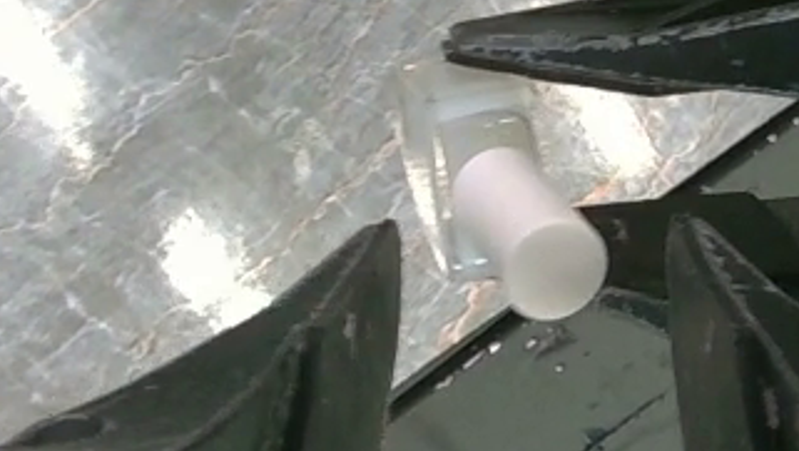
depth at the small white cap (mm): 132
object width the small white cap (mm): 13
